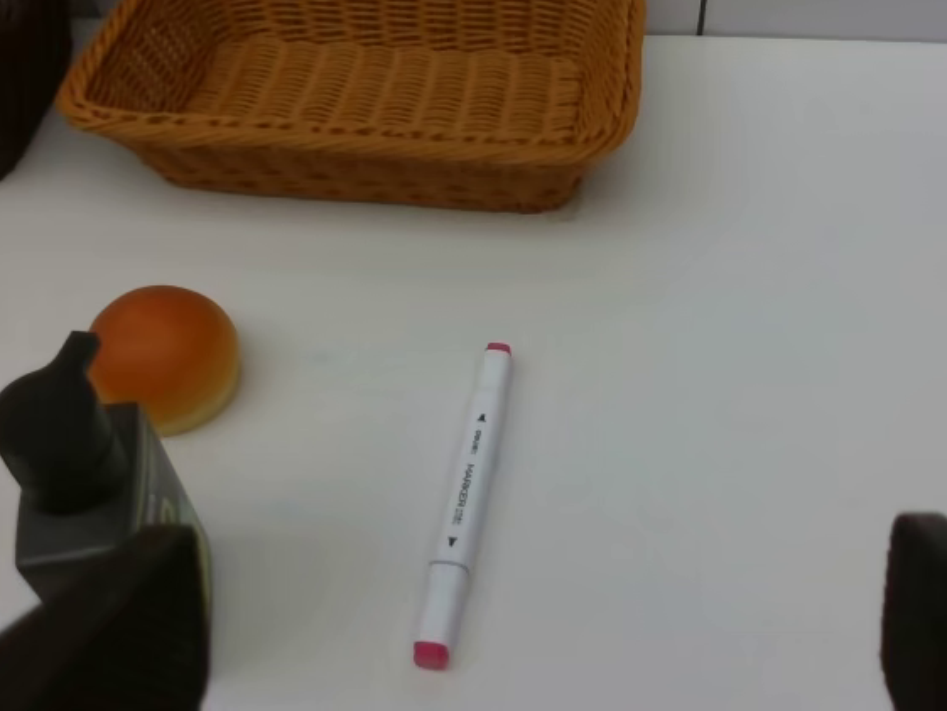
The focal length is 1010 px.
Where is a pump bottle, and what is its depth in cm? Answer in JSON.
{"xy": [75, 483], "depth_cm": 31.3}
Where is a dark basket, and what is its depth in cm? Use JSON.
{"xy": [17, 27], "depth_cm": 54.8}
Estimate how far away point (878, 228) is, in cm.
54.2
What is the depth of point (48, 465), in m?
0.304
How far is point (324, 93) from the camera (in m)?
0.633
